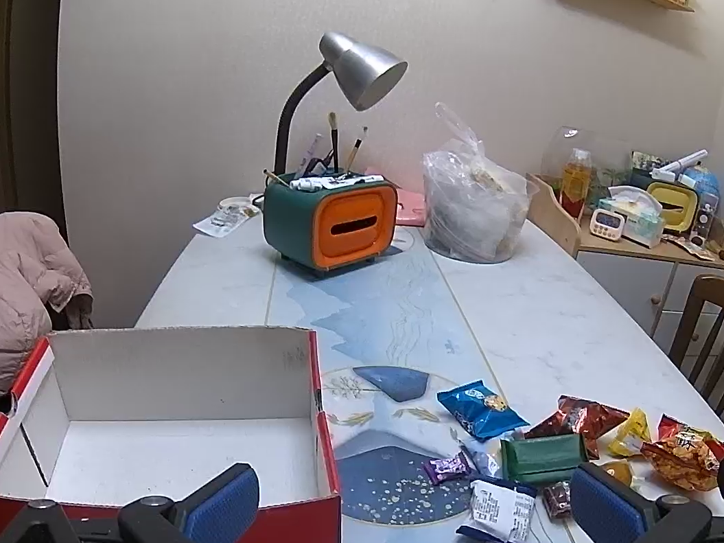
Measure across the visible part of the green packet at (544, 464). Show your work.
True size ≈ 4.6 cm
Edges: (542, 437), (546, 484)
Size in the image = sqrt((546 - 542)^2 + (484 - 437)^2) = 47 px
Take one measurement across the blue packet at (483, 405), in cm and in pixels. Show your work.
True size ≈ 5.0 cm
Edges: (462, 427), (496, 394)
Size in the image = sqrt((496 - 462)^2 + (427 - 394)^2) = 47 px
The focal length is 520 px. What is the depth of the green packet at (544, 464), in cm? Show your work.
Depth = focal length * true size / size in the image = 520 * 4.6 / 47 = 50.9 cm
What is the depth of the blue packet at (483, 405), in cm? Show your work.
Depth = focal length * true size / size in the image = 520 * 5.0 / 47 = 55.3 cm
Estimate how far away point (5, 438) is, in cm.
30.6
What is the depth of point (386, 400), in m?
0.575
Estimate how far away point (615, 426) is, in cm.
52.8
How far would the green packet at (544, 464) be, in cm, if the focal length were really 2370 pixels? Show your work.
Depth = focal length * true size / size in the image = 2370 * 4.6 / 47 = 232.0 cm
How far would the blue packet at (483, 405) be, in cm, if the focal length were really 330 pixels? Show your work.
Depth = focal length * true size / size in the image = 330 * 5.0 / 47 = 35.1 cm
